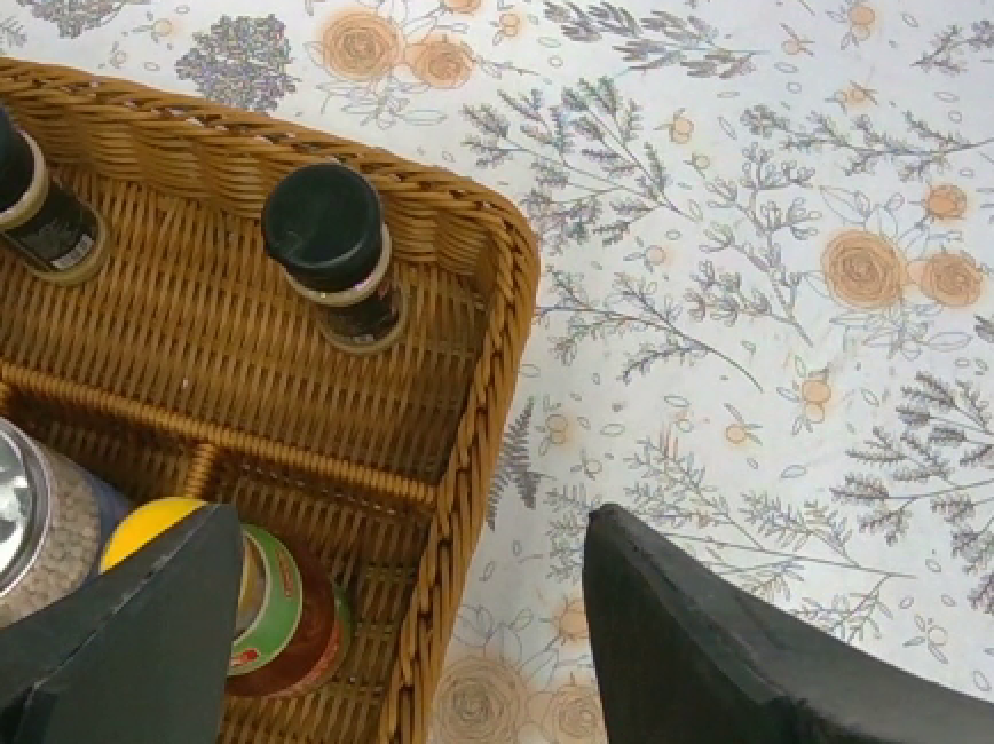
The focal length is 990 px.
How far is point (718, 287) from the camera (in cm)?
45.2
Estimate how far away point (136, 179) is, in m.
0.45
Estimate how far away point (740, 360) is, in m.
0.44
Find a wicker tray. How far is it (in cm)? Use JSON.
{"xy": [163, 367], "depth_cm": 43.0}
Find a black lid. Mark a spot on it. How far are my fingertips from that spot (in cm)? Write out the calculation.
Where the fingertips would meet: at (407, 524), depth ≈ 14.9 cm
Black lid: at (326, 207), depth ≈ 33.2 cm
Forward = object depth - fingertip depth = 33.2 - 14.9 = 18.3 cm
Right of the fingertips ≈ -2.8 cm
Down from the fingertips ≈ -8.4 cm
Distance = √(forward² + right² + down²) = √(18.3² + (-2.8)² + (-8.4)²) = 20.3 cm
